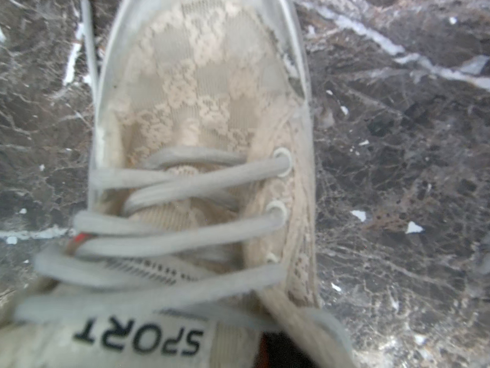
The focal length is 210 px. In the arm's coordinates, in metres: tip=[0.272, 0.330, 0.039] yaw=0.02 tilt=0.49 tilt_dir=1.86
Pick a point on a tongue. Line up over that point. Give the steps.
Tongue: pixel (135, 338)
Spot straight below the gripper: (224, 279)
Gap right in the picture ≈ -0.012 m
Gap up in the picture ≈ 0.018 m, after correcting for the viewing angle (in raw pixels, the point is below the landing spot)
Picture right, in the arm's axes = (cos(yaw), sin(yaw)) = (cos(0.02), sin(0.02)) = (1.000, 0.020)
Picture up, in the arm's axes = (-sin(yaw), cos(yaw)) = (-0.020, 1.000)
Move = gap right × picture right + gap up × picture up = -0.012 × (1.000, 0.020) + 0.018 × (-0.020, 1.000) = (-0.012, 0.018) m
New position = tip + move = (0.272, 0.330) + (-0.012, 0.018) = (0.260, 0.348) m
Distance to move = √((-0.012)² + 0.018²) = 0.022 m
Already lined up (within 0.02 m)? 0.022 ≥ 0.02, so no
